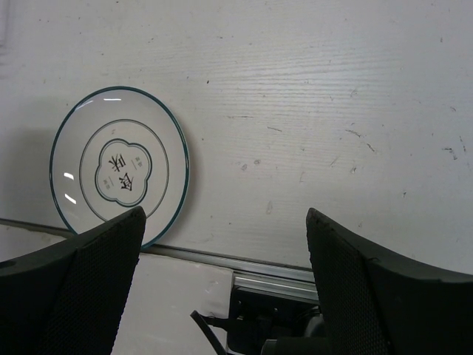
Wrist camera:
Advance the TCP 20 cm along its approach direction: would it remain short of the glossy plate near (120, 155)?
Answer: nope
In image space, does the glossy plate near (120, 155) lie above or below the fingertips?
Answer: above
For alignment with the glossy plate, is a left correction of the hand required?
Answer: yep
